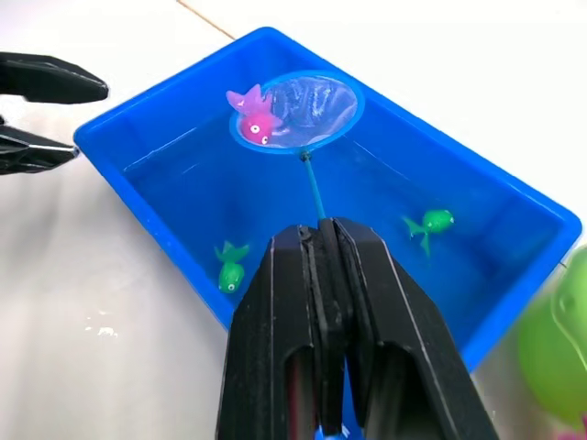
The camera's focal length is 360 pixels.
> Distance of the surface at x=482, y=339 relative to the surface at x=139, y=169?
about 28.5 cm
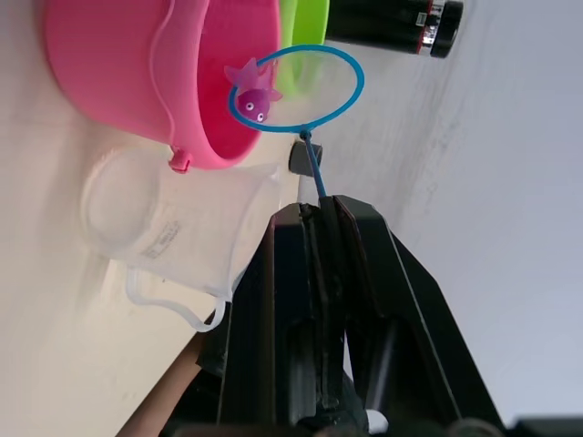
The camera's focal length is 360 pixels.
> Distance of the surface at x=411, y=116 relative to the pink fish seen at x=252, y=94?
about 63.2 cm
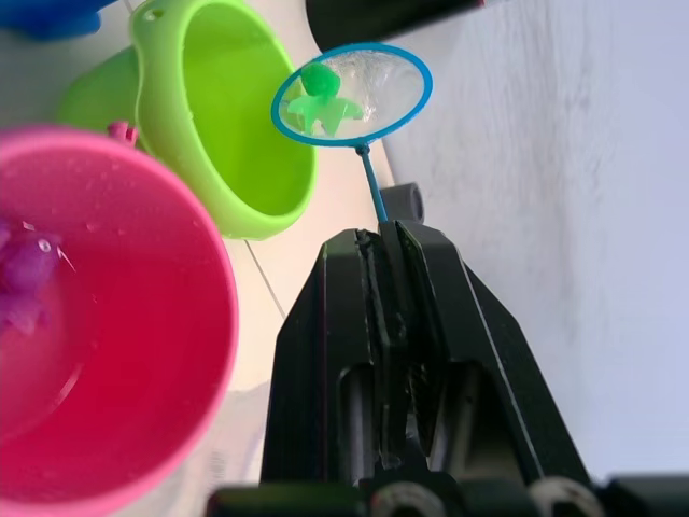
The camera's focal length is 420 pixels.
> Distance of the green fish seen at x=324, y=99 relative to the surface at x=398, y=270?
about 15.1 cm
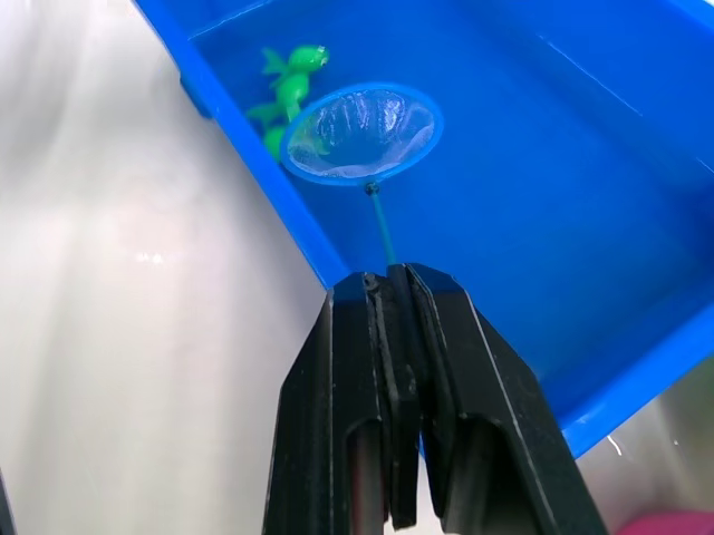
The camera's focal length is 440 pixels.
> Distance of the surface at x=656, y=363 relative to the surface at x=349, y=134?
about 14.3 cm
